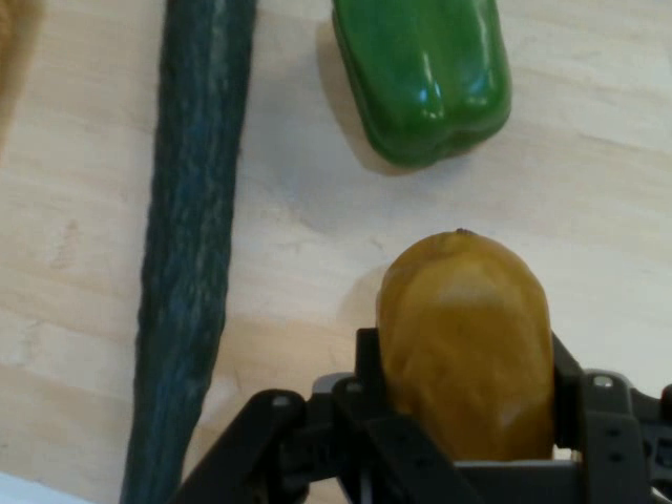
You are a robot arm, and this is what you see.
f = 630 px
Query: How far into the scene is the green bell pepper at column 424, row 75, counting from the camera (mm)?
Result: about 244 mm
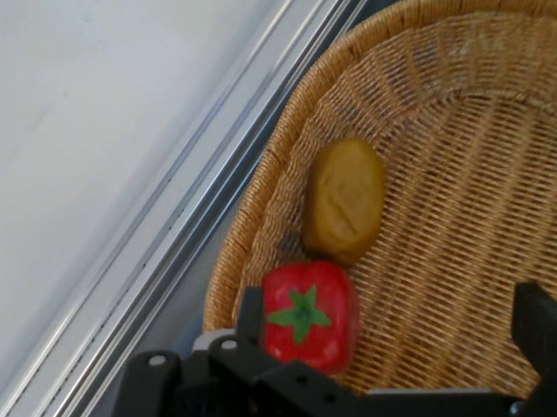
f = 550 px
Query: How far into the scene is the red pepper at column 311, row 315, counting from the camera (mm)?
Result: about 350 mm
